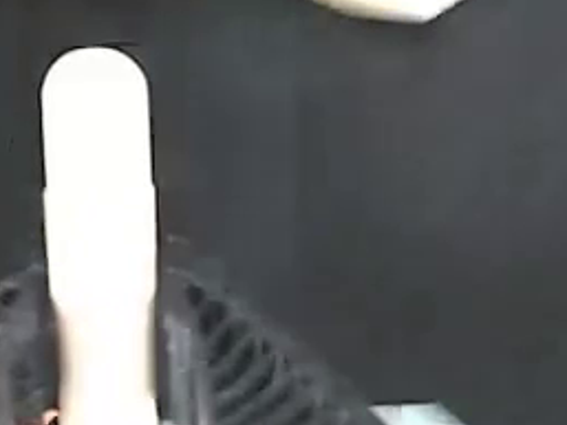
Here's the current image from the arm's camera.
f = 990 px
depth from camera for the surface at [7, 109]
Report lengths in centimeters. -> 16.8 centimeters
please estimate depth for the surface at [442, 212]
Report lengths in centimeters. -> 18.3 centimeters
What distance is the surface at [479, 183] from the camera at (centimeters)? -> 18.3 centimeters
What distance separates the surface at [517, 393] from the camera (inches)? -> 7.5 inches
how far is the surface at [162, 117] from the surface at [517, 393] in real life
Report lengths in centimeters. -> 8.3 centimeters
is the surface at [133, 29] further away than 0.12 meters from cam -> yep
